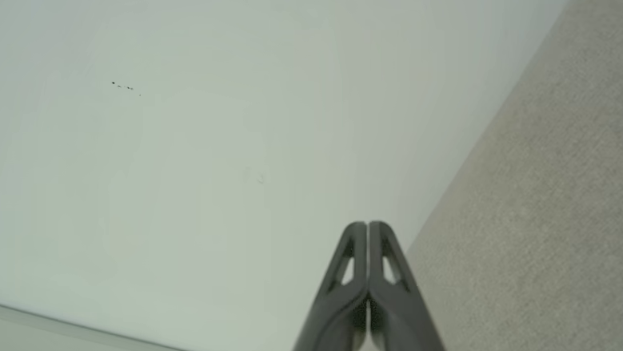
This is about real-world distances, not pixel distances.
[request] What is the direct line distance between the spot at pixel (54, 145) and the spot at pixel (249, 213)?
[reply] Approximately 37.9 cm.
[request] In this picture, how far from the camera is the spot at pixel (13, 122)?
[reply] Approximately 78.2 cm.
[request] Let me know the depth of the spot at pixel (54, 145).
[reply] Approximately 79.2 cm.
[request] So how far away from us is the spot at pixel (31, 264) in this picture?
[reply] Approximately 100.1 cm.
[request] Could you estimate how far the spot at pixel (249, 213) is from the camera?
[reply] Approximately 79.0 cm.
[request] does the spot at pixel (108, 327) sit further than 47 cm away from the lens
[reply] Yes.
